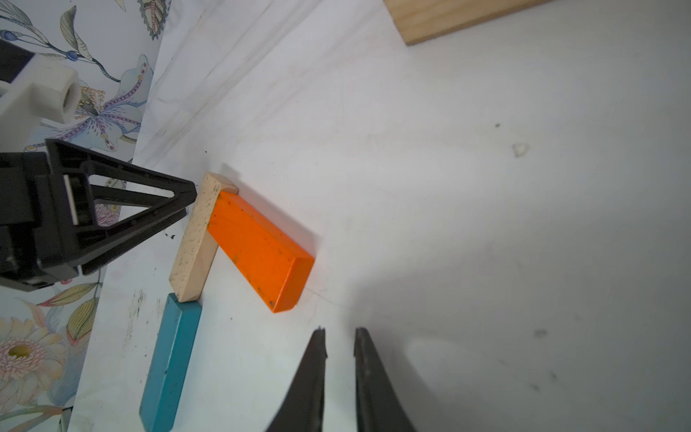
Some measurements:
### Tell me whether the pale bar located at (194,239) is left or right of the end effector.
left

### My hand camera: how far up or down to the orange bar located at (258,250) from my aim (inches)?
up 0.5

### How long is a straight line from the fingertips to the teal bar located at (170,362) (inches)? Leave out the unit.
5.7

### Relative to the gripper, how far over to the left or right is the orange bar located at (258,250) (inches)?
left 1.7

